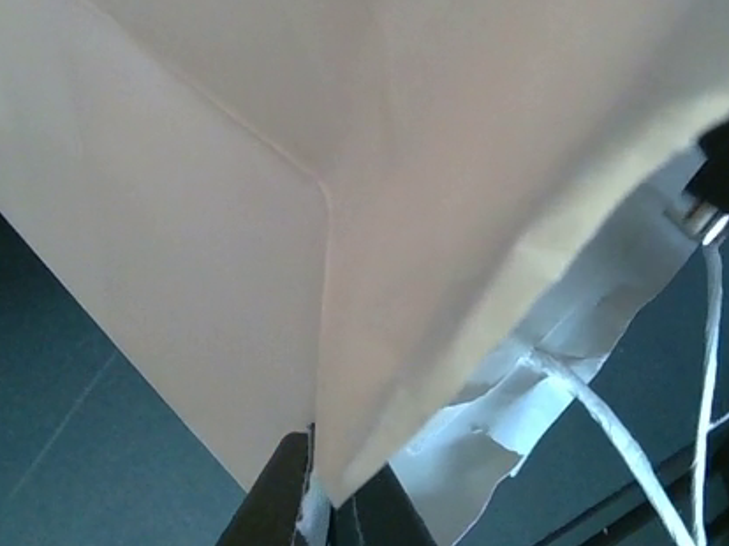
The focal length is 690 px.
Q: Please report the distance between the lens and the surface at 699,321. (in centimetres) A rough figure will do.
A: It's 40 cm away.
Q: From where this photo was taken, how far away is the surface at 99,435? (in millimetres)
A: Approximately 245 mm.
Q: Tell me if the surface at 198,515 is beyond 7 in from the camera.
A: yep
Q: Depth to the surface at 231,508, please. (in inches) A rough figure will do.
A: Somewhere near 10 in.
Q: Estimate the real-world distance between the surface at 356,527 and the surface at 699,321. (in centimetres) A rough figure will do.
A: Close to 39 cm.
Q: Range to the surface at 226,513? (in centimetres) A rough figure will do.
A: The camera is 26 cm from the surface at 226,513.
